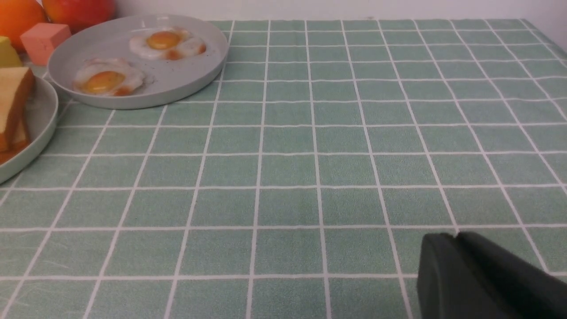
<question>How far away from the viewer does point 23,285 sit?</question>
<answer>approximately 0.253 m</answer>
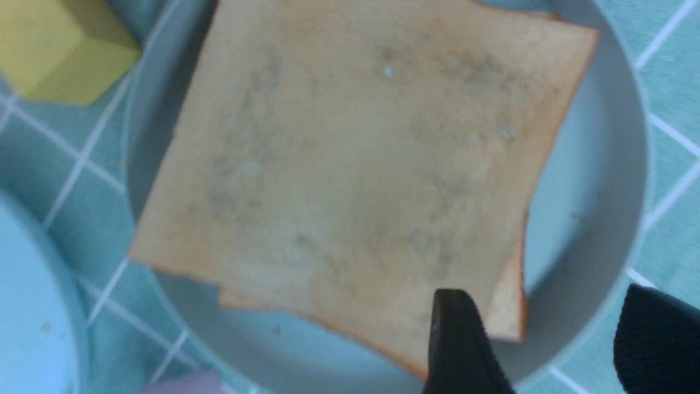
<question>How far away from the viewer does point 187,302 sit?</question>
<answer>approximately 0.198 m</answer>
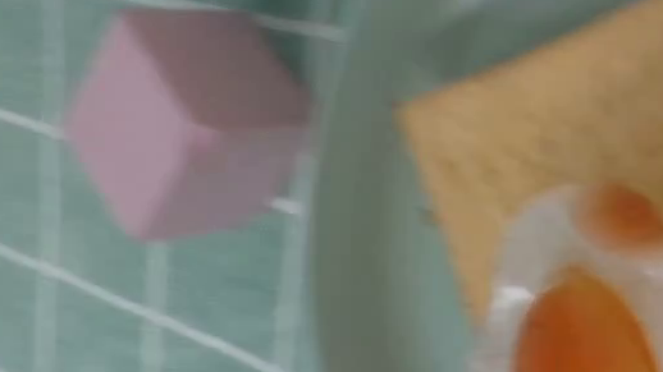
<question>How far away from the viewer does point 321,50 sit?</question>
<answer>approximately 0.253 m</answer>
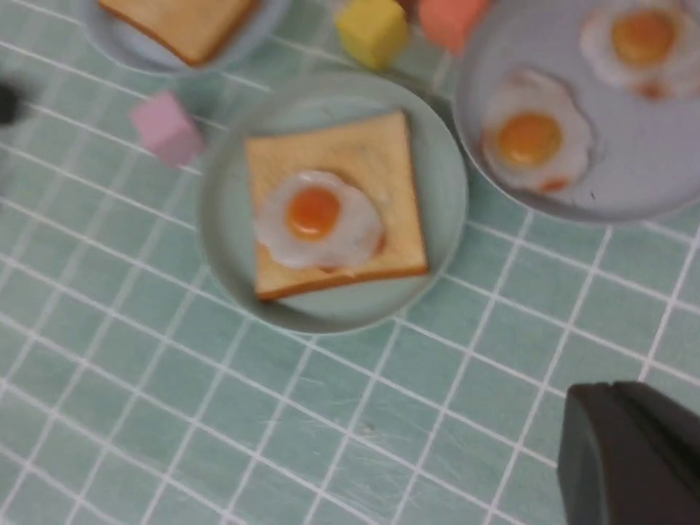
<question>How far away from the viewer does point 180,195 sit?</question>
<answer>approximately 0.495 m</answer>
